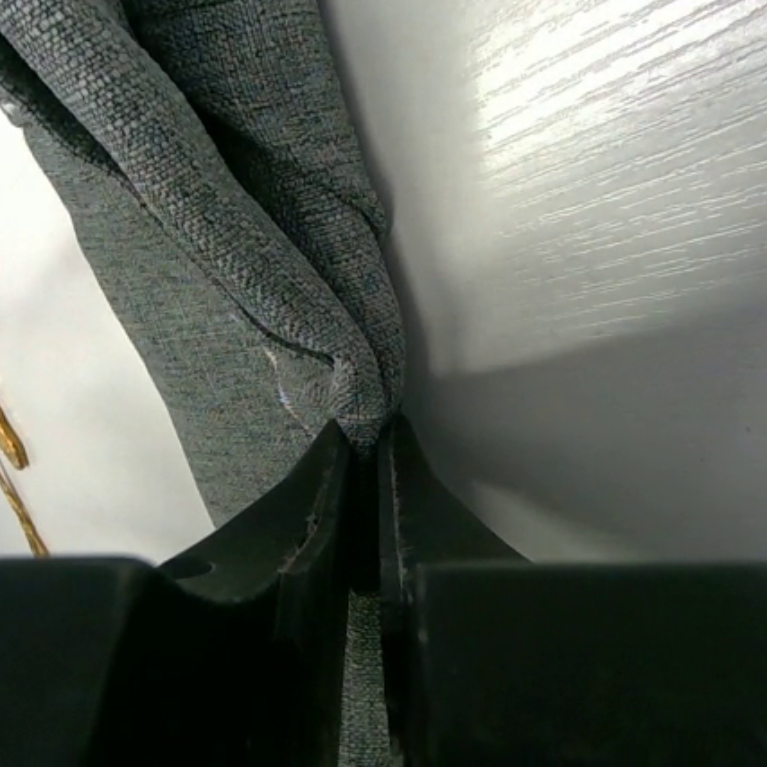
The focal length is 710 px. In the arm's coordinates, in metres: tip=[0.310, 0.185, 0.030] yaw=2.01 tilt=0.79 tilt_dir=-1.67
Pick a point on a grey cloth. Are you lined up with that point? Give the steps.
Grey cloth: pixel (149, 44)
Spot straight below the gripper: (398, 414)
Gap right in the picture ~ -0.038 m
Gap up in the picture ~ 0.075 m
Picture right, in the arm's axes = (cos(yaw), sin(yaw)) = (cos(2.01), sin(2.01)) = (-0.425, 0.905)
Picture up, in the arm's axes = (-sin(yaw), cos(yaw)) = (-0.905, -0.425)
Move = gap right * picture right + gap up * picture up = -0.038 * (-0.425, 0.905) + 0.075 * (-0.905, -0.425) = (-0.052, -0.066) m
Goal = tip + move = (0.310, 0.185) + (-0.052, -0.066) = (0.258, 0.119) m
Distance to move = sqrt((-0.052)**2 + (-0.066)**2) = 0.084 m
Lined up (within 0.02 m)? 0.084 >= 0.02, so no
